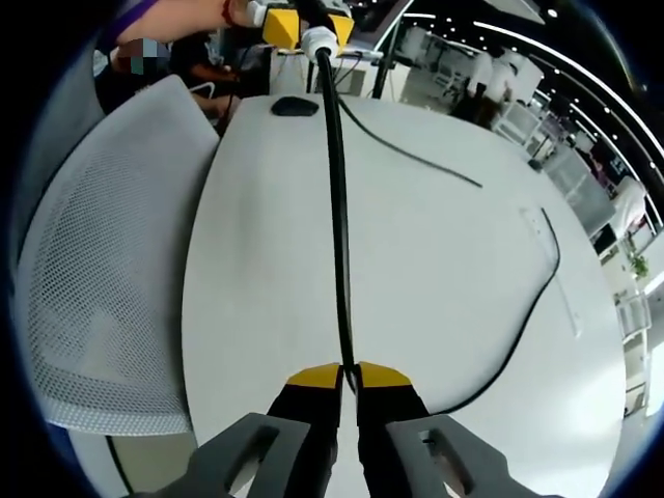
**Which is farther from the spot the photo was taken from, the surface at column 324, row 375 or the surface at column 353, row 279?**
the surface at column 353, row 279

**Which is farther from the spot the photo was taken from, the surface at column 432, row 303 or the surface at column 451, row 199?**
the surface at column 451, row 199

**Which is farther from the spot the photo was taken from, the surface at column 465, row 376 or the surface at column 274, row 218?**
the surface at column 274, row 218

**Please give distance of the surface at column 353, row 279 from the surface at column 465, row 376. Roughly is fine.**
6 inches

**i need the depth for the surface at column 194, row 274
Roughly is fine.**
7 inches

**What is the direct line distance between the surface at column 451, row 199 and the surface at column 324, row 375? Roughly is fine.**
12 inches

